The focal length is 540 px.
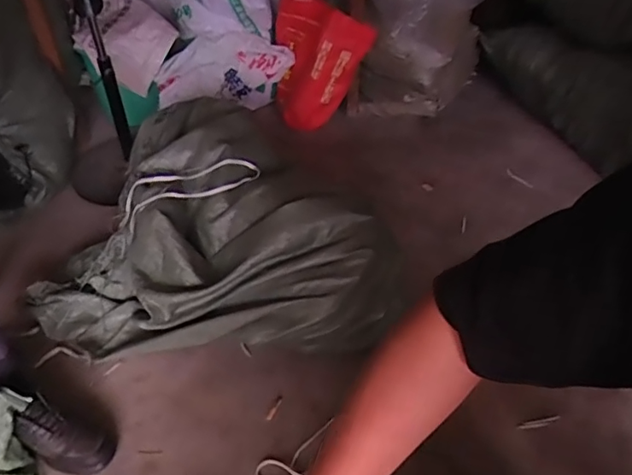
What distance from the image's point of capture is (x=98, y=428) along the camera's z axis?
3.310ft

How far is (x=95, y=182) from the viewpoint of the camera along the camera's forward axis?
5.639 ft

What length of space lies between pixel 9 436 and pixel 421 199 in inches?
44.98

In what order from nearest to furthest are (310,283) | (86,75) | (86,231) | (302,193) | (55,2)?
(310,283)
(302,193)
(86,231)
(55,2)
(86,75)

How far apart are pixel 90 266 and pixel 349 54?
1174 mm

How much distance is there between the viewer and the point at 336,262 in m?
0.99

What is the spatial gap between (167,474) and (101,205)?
895 mm

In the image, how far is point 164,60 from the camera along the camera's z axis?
1900mm

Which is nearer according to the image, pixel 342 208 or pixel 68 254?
pixel 342 208

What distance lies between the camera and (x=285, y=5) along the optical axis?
78.70 inches

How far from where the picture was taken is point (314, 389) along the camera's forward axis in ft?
3.60

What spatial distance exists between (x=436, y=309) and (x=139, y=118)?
1.61m

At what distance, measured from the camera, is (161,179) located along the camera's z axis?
119.8 cm

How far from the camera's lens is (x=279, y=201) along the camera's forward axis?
1103 mm

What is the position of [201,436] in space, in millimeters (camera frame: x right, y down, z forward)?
(-218, 376, 1016)

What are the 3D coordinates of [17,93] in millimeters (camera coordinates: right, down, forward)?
(-849, -409, 1489)

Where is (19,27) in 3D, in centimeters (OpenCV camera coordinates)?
(-84.4, -59.6, 148.5)

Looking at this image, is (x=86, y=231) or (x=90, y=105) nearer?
(x=86, y=231)

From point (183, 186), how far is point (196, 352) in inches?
14.66

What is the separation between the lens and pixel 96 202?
1629 mm

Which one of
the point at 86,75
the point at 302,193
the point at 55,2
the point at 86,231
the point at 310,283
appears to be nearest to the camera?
the point at 310,283

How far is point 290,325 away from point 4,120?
109.0cm

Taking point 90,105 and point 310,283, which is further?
point 90,105
